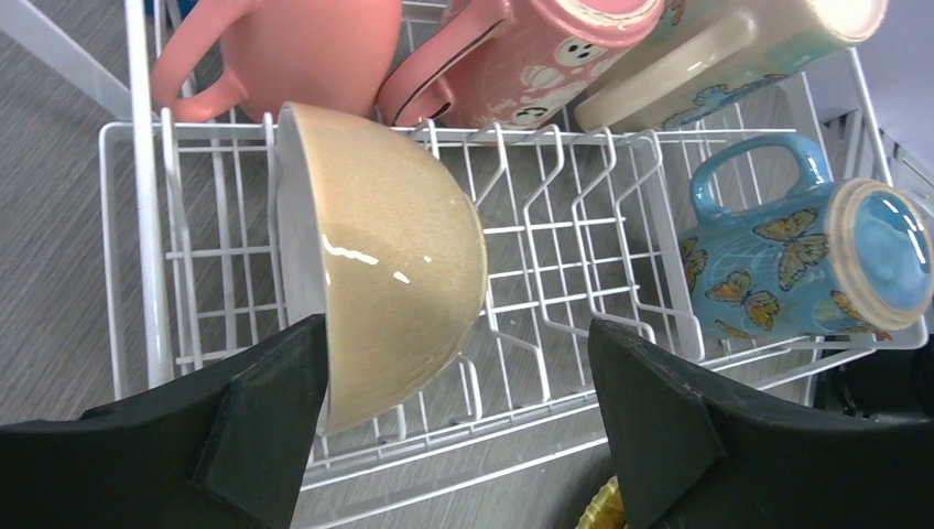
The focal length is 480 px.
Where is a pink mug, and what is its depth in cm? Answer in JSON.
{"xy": [306, 49], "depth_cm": 18.6}
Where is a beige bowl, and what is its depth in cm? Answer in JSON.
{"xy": [380, 231], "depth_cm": 13.1}
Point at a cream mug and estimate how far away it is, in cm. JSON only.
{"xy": [725, 46], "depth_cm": 24.0}
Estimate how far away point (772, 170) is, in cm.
47.1
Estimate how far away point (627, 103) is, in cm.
26.4
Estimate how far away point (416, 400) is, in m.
0.30
